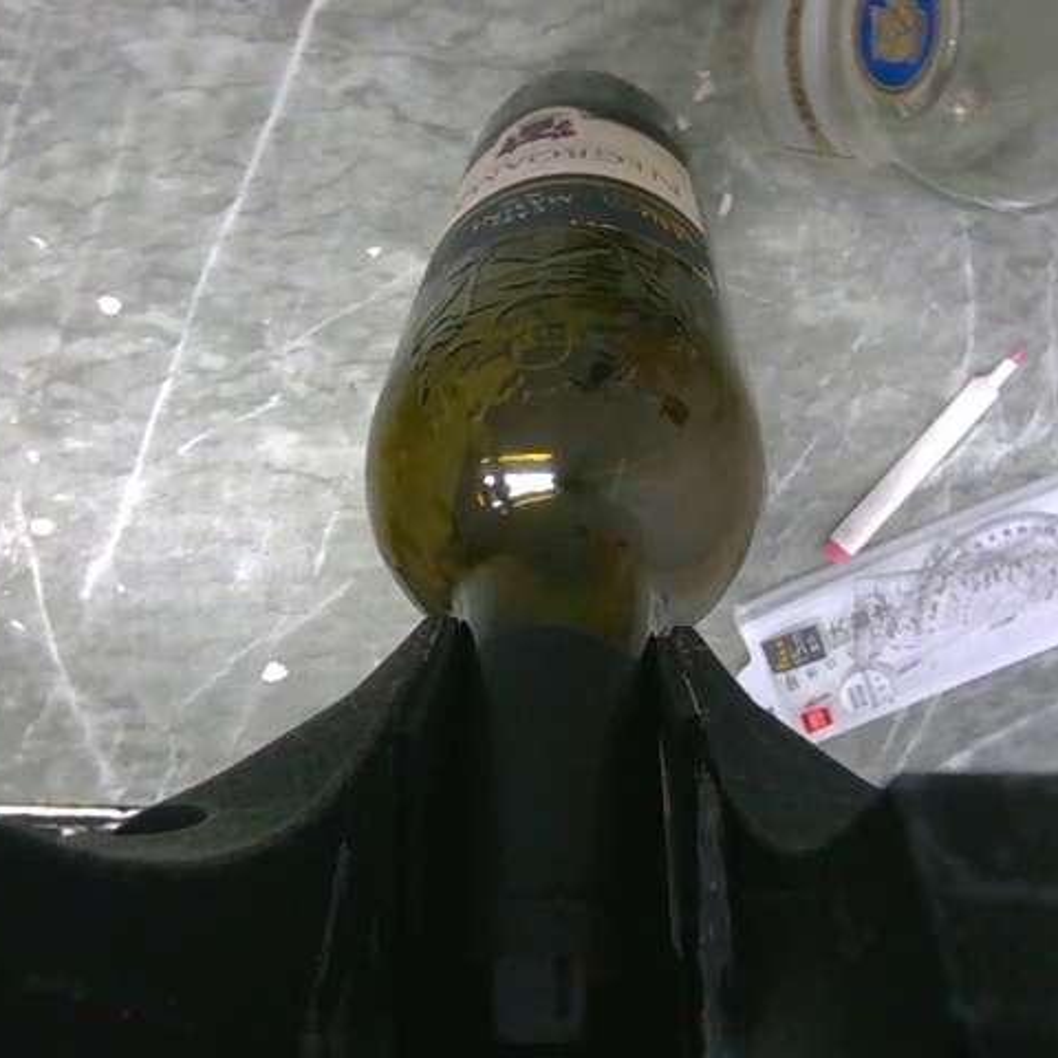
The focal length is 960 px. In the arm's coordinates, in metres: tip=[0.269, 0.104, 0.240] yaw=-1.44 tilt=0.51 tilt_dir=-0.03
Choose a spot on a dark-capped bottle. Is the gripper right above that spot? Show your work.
Dark-capped bottle: pixel (563, 450)
Going straight down, the gripper lands at: (566, 644)
Offset right in the picture ≈ 0.001 m
Offset up in the picture ≈ 0.030 m
Picture right, in the arm's axes = (cos(yaw), sin(yaw)) = (cos(-1.44), sin(-1.44)) = (0.130, -0.991)
Picture up, in the arm's axes = (-sin(yaw), cos(yaw)) = (0.991, 0.130)
Move = offset right × picture right + offset up × picture up = 0.001 × (0.130, -0.991) + 0.030 × (0.991, 0.130) = (0.030, 0.003) m
New position = tip + move = (0.269, 0.104) + (0.030, 0.003) = (0.299, 0.107) m
Length of the move = √(0.030² + 0.003²) = 0.030 m
Lined up (within 0.02 m)? 0.030 ≥ 0.02, so no
